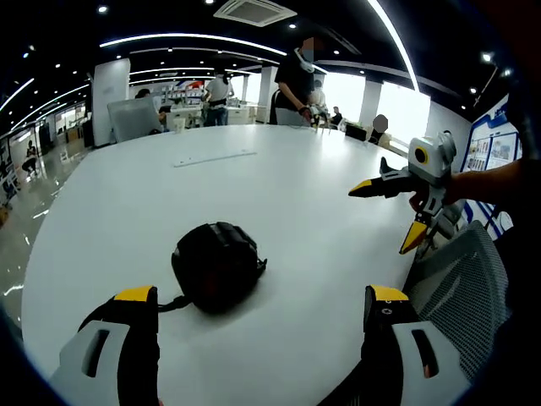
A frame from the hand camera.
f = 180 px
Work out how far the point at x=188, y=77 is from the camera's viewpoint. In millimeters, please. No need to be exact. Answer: approx. 4755 mm
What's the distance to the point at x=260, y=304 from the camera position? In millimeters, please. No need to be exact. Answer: approx. 188 mm
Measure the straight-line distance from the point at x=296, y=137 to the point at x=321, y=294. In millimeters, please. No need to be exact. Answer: approx. 993 mm
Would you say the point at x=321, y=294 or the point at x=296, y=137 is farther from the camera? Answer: the point at x=296, y=137
